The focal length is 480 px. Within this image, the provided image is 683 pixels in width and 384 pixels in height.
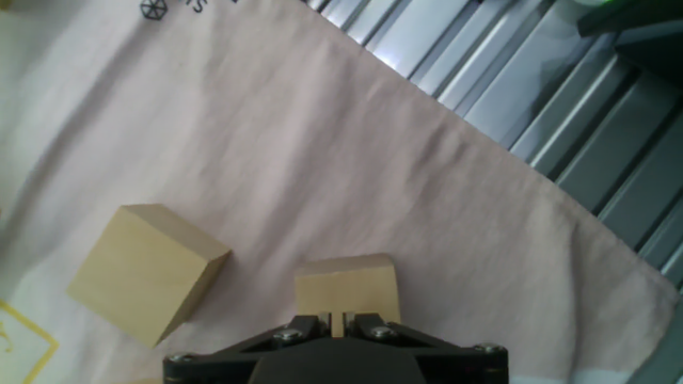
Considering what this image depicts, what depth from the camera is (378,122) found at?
0.34 meters

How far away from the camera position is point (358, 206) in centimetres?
33.7

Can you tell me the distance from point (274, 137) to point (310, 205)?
54mm

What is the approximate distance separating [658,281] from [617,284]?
30 millimetres

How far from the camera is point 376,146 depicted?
33.7 centimetres

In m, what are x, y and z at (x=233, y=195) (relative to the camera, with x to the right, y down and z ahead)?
(-0.078, 0.006, 0.336)

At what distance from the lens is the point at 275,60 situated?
0.34 meters

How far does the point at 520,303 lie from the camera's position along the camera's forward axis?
0.34 m

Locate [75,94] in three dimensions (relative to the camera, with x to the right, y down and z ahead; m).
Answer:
(-0.185, -0.064, 0.332)

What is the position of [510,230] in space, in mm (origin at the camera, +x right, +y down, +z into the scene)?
(116, 30, 338)

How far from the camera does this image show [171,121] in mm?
335

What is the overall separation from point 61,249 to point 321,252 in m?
0.18

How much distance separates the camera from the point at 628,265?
1.113 feet

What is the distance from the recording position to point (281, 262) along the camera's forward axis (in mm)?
336

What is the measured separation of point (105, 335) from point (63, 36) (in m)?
0.21

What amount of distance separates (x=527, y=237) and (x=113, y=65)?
31.0 cm

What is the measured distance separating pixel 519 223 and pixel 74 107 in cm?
31.8

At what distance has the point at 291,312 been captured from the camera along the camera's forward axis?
0.34 m
